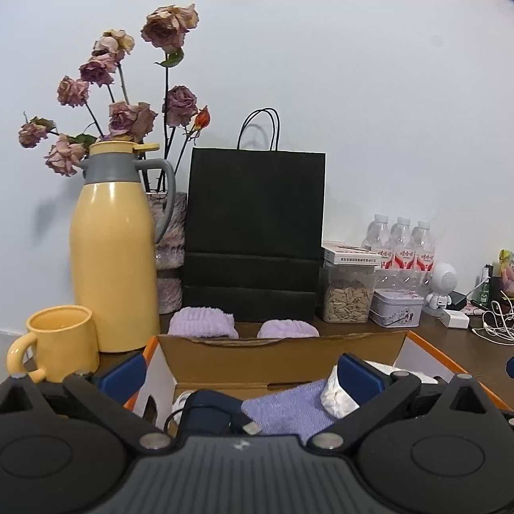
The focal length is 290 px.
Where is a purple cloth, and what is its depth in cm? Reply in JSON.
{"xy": [276, 329], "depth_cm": 39.0}
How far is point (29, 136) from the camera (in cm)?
40.7
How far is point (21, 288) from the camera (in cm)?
68.0
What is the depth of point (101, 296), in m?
0.383
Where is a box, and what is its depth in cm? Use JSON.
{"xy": [394, 309], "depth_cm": 53.8}
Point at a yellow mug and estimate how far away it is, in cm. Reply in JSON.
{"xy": [63, 332], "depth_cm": 30.0}
